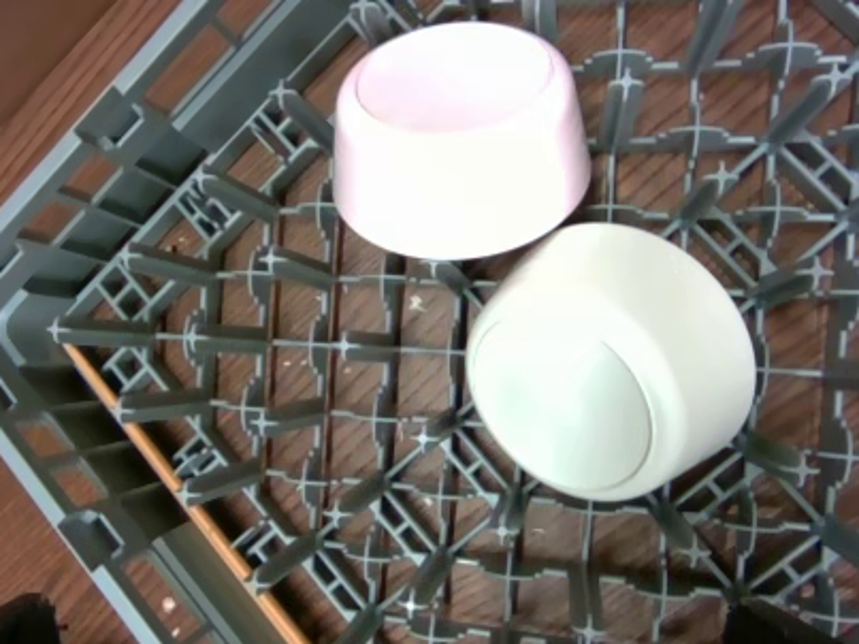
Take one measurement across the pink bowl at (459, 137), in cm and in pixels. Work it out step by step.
True size ≈ 10.2 cm
Edges: (335, 140), (585, 140)
Size in pixels = 585 - 335 = 250 px
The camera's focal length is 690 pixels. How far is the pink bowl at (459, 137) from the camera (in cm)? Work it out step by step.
Depth = focal length × true size / size in pixels = 690 × 10.2 / 250 = 28.2 cm
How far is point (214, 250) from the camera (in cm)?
40.8
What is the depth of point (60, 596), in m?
0.454
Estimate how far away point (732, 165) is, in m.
0.346
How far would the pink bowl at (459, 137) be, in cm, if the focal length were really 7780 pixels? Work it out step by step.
Depth = focal length × true size / size in pixels = 7780 × 10.2 / 250 = 317.4 cm
